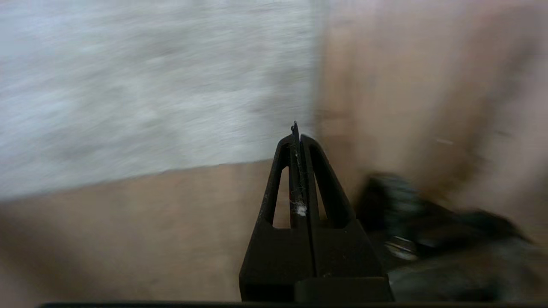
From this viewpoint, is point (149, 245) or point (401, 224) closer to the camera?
point (401, 224)

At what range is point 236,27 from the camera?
1.291ft

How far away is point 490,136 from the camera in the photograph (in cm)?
64.7

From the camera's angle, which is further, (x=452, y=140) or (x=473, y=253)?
(x=452, y=140)

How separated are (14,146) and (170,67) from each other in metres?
0.261

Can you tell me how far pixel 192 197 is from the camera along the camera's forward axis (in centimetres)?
53.9

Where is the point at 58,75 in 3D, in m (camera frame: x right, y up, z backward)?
(-0.294, 0.116, -0.372)

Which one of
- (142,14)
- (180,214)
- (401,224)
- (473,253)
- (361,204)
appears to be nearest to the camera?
(142,14)

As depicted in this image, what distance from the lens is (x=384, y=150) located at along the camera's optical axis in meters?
0.592

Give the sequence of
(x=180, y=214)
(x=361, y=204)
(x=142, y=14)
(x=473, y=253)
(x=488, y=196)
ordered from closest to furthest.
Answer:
(x=142, y=14) < (x=473, y=253) < (x=180, y=214) < (x=361, y=204) < (x=488, y=196)

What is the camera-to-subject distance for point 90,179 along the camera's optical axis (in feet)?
1.514

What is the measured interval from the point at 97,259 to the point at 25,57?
40.3cm

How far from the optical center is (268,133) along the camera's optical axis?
48.3cm

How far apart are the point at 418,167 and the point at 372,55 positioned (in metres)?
0.306

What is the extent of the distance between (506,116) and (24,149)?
0.942 meters

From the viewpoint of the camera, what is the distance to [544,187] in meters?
0.822

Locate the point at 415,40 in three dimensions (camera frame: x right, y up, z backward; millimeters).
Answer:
(250, 212, -480)

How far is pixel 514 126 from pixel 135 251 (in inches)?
35.82

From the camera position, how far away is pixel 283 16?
1.314 feet

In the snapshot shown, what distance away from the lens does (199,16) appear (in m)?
0.376

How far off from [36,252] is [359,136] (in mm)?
672

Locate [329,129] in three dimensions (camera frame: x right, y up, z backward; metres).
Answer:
(0.109, 0.061, -0.533)

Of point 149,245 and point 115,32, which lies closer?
point 115,32
